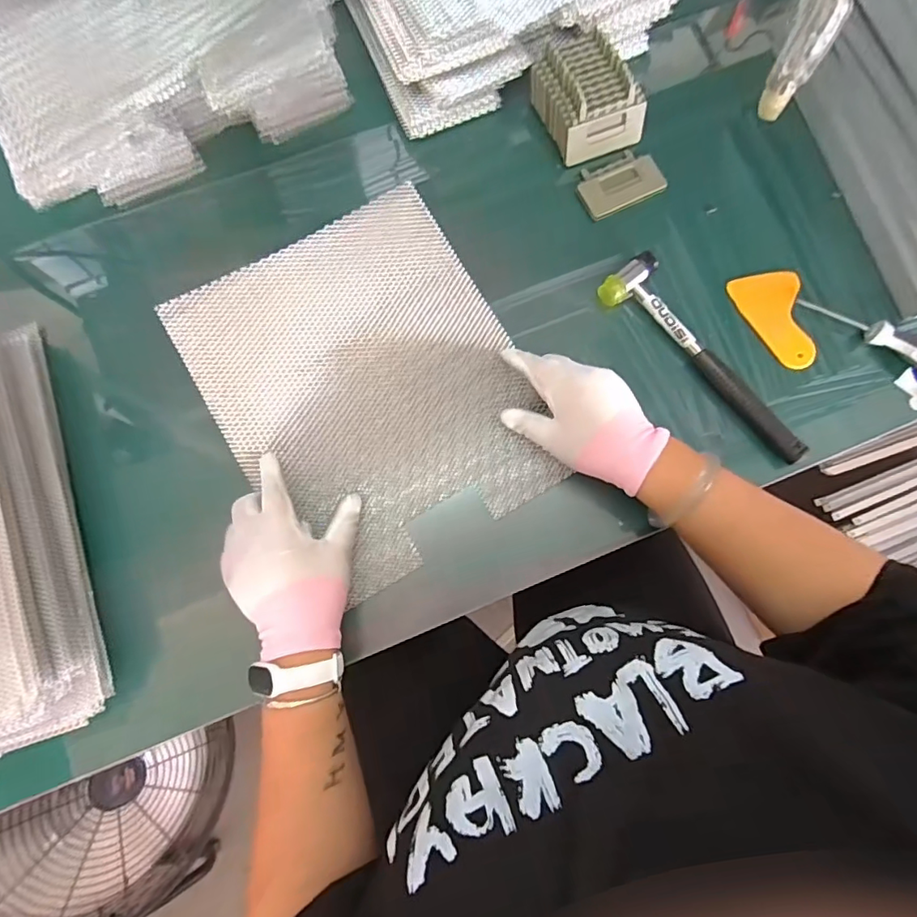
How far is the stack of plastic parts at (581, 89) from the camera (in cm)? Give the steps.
Endpoints: (553, 37), (616, 151)
Physical span: about 13.4 cm
Apparent span = sqrt((616 - 553)^2 + (151 - 37)^2) = 130 px
Focal length: about 520 px
Distance from the camera = focal length * physical span / apparent span = 520 * 13.4 / 130 = 53.6 cm
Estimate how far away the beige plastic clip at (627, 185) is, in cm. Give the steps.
Endpoints: (580, 200), (657, 165)
Physical span: about 8.8 cm
Apparent span = sqrt((657 - 580)^2 + (200 - 165)^2) = 85 px
Distance from the camera = focal length * physical span / apparent span = 520 * 8.8 / 85 = 53.8 cm
